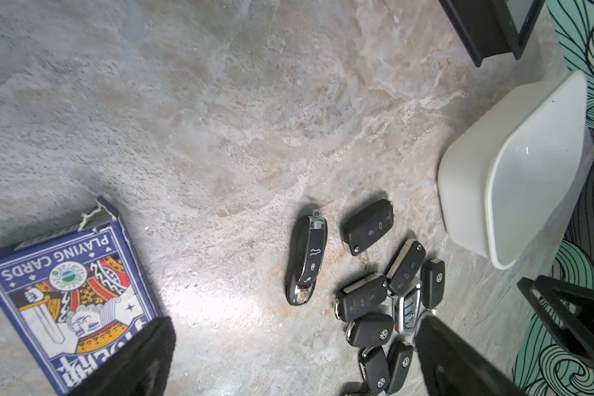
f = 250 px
Operator: The slim black key @ (362, 230) is to the right of the end effector, true? Yes or no?
Robot: Yes
Operator: How much more must the gripper move forward for its fingers to be level with the blue playing-card box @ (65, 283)? Use cm. Leave out the unit.
Robot: 3.4
Operator: lateral offset of the blue playing-card box from the end effector's fingertips. Use cm. Leave out the unit. Use signs: + is right.
Robot: -12.0
Operator: From where this photo was taken, how far away is the slim black key @ (362, 230)? Use cm. Leave out the unit.
Robot: 23.9
Operator: Looking at the image, is the chrome-trimmed car key @ (308, 244) situated on the gripper's left or right?
Robot: right
